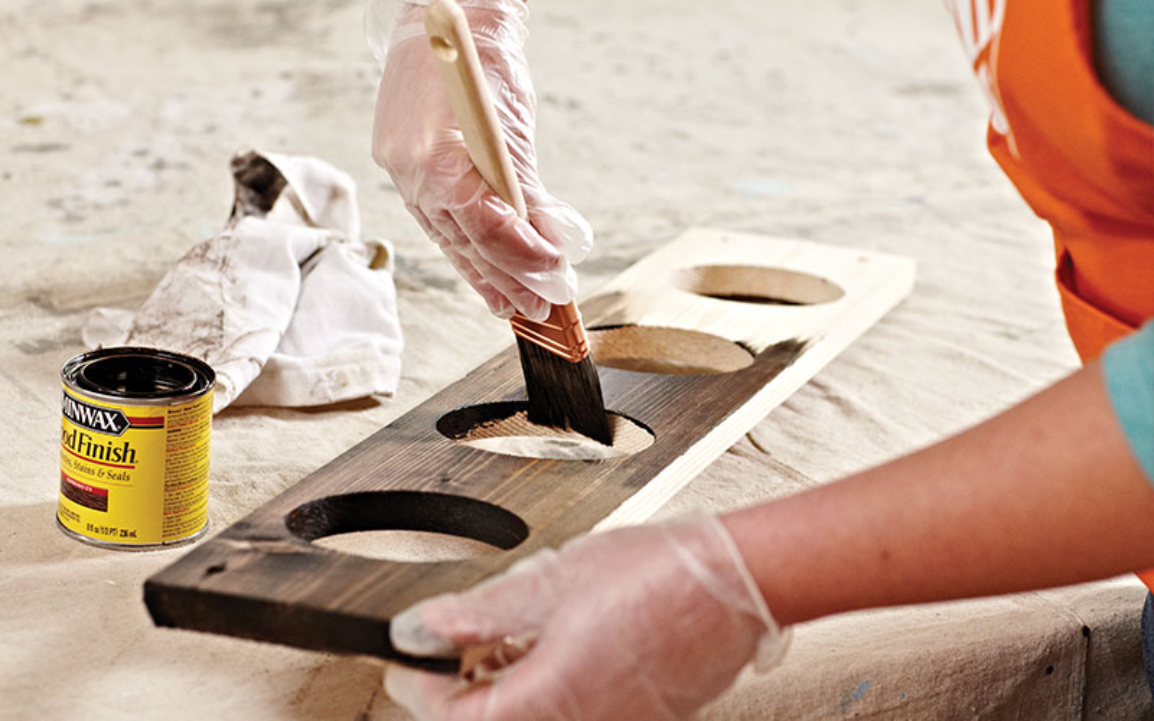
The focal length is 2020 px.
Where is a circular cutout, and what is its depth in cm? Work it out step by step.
Position in the image: (408, 525)
Edges: (284, 519), (527, 531)
Span in the image = sqrt((527 - 284)**2 + (531 - 519)**2) = 243 px
Real span ~ 9.7 cm
Depth = focal length * real span / span in the image = 2020 * 9.7 / 243 = 80.6 cm
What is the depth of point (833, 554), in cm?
64.9
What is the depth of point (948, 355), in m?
1.107
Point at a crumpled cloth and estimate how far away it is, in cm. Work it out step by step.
Position in the image: (277, 293)
Edges: (90, 345), (390, 261)
Span in the image = sqrt((390 - 90)**2 + (345 - 261)**2) = 312 px
Real span ~ 15.6 cm
Depth = focal length * real span / span in the image = 2020 * 15.6 / 312 = 101.0 cm
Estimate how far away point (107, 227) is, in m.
1.198
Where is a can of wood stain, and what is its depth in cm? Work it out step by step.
Position in the image: (134, 447)
Edges: (130, 548), (139, 348)
Span in the image = sqrt((139 - 130)**2 + (548 - 348)**2) = 200 px
Real span ~ 7.9 cm
Depth = focal length * real span / span in the image = 2020 * 7.9 / 200 = 79.8 cm
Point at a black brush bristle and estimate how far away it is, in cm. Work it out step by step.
Position in the image: (563, 392)
Edges: (517, 338), (612, 443)
Span in the image = sqrt((612 - 517)**2 + (443 - 338)**2) = 142 px
Real span ~ 6.2 cm
Depth = focal length * real span / span in the image = 2020 * 6.2 / 142 = 88.2 cm
